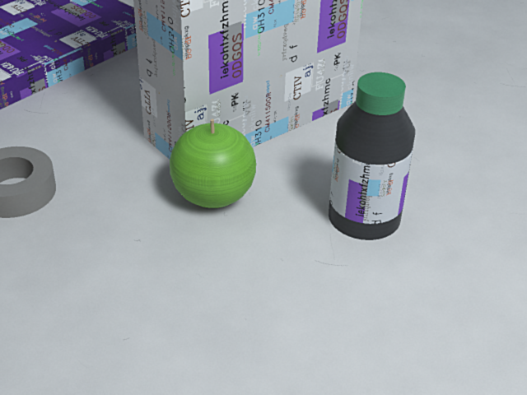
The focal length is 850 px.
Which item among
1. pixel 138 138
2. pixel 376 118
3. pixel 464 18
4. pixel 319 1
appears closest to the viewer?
pixel 376 118

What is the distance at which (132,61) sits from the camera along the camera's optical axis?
2.472 feet

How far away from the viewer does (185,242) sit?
569 millimetres

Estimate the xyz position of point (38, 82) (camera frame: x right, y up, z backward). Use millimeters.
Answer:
(-188, 96, -706)

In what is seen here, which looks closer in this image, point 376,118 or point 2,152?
point 376,118

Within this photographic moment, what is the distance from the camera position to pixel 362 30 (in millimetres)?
810

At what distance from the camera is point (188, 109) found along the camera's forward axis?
59.1 cm

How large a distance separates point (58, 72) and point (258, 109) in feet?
0.632

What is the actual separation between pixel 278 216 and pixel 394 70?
9.01 inches

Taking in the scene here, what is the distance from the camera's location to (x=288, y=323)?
514 mm

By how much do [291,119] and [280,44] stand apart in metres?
0.073

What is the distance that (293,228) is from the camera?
0.583 m

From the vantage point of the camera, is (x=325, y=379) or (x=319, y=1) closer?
(x=325, y=379)

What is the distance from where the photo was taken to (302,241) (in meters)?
0.573

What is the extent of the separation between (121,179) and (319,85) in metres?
0.172

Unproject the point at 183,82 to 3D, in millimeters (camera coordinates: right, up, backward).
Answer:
(-55, 78, -576)

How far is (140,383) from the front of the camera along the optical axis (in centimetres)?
47.6
